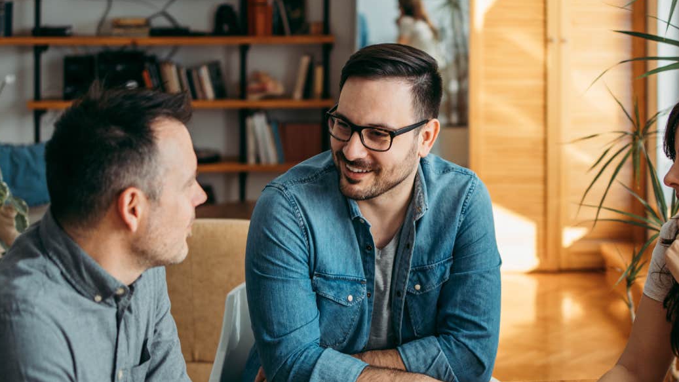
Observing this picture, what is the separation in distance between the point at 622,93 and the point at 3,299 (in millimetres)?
5123

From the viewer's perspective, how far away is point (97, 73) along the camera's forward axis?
22.3ft

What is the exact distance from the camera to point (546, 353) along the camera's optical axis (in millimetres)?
4448

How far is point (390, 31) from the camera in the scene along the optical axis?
20.8 ft

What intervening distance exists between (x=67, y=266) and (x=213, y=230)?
5.17ft

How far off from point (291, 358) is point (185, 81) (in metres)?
5.28

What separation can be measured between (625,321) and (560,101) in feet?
4.89

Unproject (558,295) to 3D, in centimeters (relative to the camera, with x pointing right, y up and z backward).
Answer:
(119, -57, -556)

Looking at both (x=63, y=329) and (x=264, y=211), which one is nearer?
(x=63, y=329)

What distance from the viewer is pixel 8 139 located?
7.00 m

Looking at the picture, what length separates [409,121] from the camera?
6.09ft

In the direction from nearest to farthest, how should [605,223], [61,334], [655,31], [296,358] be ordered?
[61,334]
[296,358]
[655,31]
[605,223]

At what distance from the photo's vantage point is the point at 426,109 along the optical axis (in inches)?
74.4

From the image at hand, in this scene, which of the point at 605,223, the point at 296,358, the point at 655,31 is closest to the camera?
the point at 296,358

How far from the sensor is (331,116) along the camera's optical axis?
1.89 metres

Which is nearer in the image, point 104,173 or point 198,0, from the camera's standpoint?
point 104,173

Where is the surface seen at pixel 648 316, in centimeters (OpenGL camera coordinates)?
(51, -21, -169)

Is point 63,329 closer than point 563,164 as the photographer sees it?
Yes

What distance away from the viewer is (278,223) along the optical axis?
182 centimetres

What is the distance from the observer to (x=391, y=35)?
6325 millimetres

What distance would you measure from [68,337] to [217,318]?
5.55ft

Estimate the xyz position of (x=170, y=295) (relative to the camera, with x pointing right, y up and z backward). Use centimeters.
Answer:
(-47, -30, -291)

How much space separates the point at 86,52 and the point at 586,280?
357 centimetres
